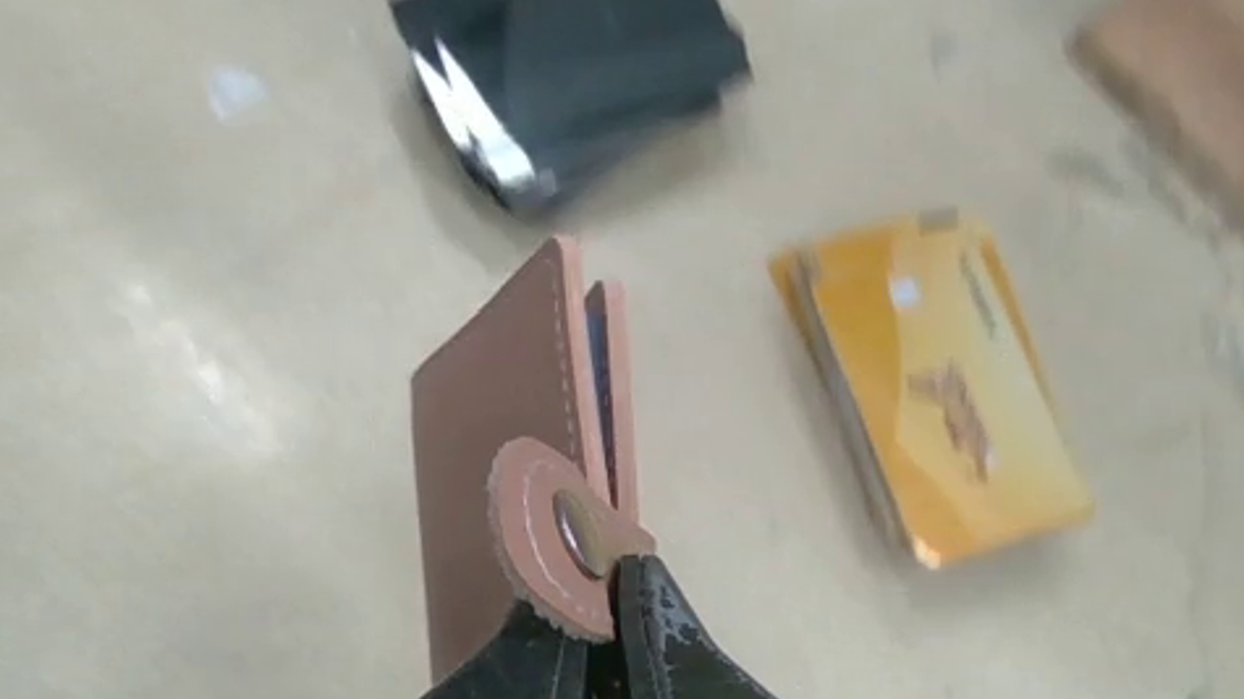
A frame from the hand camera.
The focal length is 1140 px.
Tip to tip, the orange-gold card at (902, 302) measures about 9.7cm.
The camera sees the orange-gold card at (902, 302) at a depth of 32.4cm.
